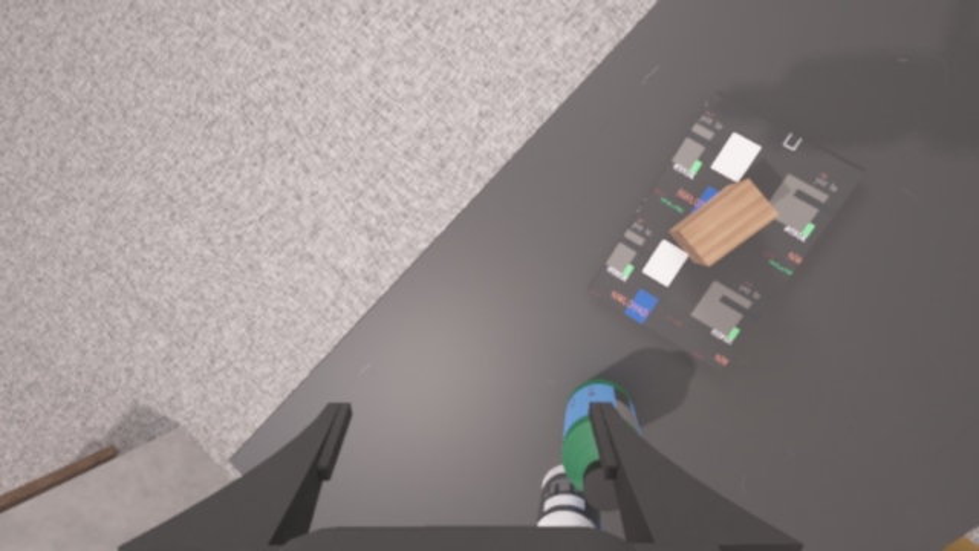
In the wrist view, how should the gripper be shifted to sit in line with the bottle seen at (583, 443)?
right 0.07 metres, down 0.18 metres
If the end effector should aim straight at the bottle seen at (565, 502), what in-plane move is needed?
right 0.07 metres, down 0.27 metres
Would a 0.2 metres advance of the TCP along its approach vector fall short of the bottle seen at (583, 443)? Yes or no?
no
How far the fingers are from the block?
0.31 metres
